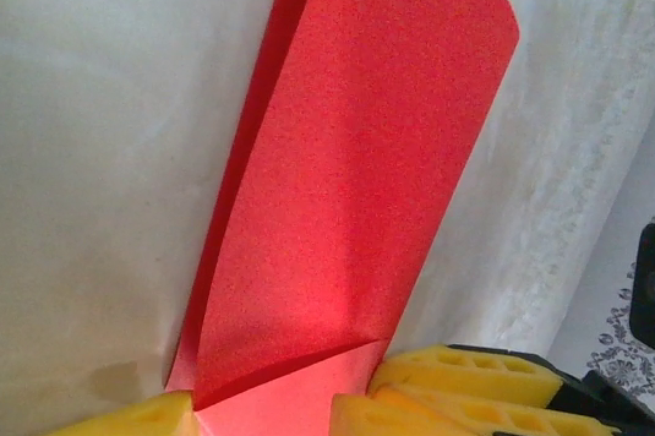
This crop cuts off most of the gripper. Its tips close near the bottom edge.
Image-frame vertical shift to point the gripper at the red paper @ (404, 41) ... Up
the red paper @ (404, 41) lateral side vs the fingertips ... Right
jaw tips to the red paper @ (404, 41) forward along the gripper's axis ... 4.5 cm
